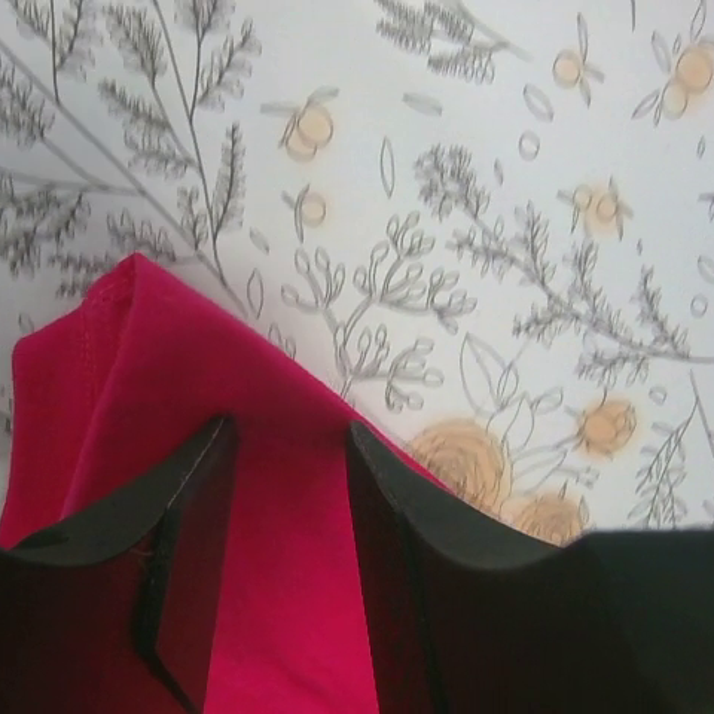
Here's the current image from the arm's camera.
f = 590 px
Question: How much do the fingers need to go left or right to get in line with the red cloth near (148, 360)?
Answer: Maybe 31 millimeters left.

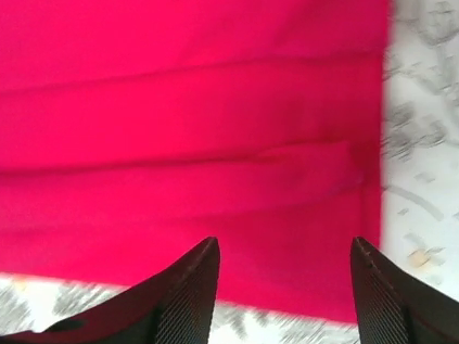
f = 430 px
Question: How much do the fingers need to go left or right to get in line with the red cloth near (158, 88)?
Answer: Maybe 62 millimeters left.

